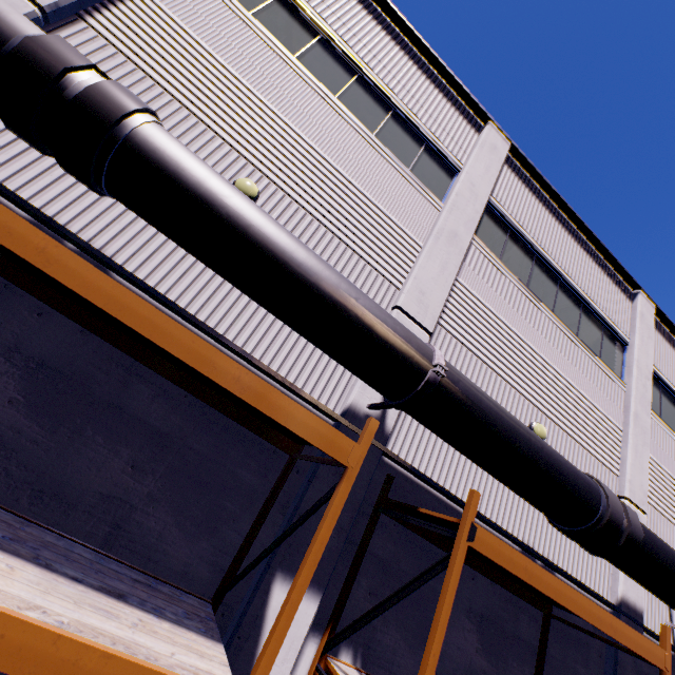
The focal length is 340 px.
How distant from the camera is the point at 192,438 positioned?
464 cm

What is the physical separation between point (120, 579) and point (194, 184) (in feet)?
14.2

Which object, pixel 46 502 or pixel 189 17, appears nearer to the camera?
pixel 46 502

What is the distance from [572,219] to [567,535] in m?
9.67

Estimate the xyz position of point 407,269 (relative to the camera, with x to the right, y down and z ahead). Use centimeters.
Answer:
(151, -146, 726)

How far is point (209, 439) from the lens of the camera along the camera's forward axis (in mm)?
4730

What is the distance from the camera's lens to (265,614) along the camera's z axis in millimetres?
4352

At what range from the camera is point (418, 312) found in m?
6.82

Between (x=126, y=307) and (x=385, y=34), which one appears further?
(x=385, y=34)

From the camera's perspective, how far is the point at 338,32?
8070mm

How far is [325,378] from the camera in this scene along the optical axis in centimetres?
577

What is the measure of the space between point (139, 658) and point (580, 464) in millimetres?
9553

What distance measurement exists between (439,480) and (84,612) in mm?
5380

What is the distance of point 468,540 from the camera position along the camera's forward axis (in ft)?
13.0

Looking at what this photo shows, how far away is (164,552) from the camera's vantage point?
4.20 meters

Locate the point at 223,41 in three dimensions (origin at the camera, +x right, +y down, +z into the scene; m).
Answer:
(-2.19, -5.66, 6.46)

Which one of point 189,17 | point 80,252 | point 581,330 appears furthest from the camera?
point 581,330

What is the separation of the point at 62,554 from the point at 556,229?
13.3 meters

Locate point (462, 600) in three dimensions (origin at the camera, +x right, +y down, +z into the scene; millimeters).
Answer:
(2206, 4645, 5957)

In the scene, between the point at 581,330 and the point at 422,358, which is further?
the point at 581,330

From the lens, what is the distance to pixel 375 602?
5.25 metres

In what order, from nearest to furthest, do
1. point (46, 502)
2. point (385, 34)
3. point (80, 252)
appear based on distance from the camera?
1. point (46, 502)
2. point (80, 252)
3. point (385, 34)

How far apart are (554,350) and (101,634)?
10134 millimetres
